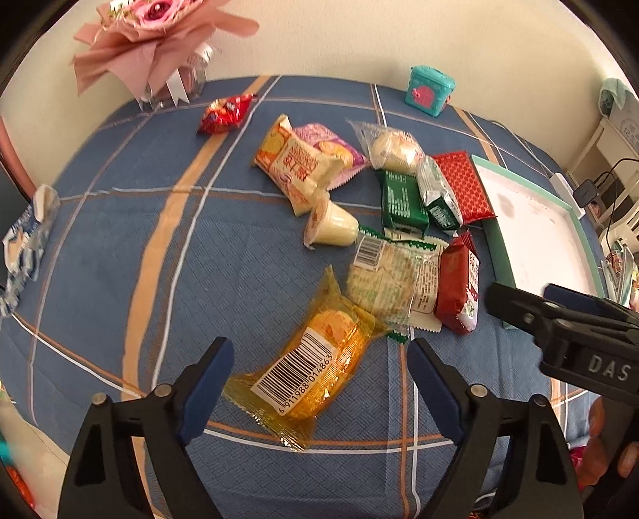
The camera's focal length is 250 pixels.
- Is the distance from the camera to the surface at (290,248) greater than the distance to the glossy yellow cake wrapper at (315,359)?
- yes
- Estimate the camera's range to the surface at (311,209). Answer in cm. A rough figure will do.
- around 22 cm
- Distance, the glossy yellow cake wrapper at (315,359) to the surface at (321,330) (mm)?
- around 16 mm
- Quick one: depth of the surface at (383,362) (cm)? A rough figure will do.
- around 17 cm
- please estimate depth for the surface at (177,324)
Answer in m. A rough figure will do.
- around 0.17 m
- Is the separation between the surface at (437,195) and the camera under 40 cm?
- yes
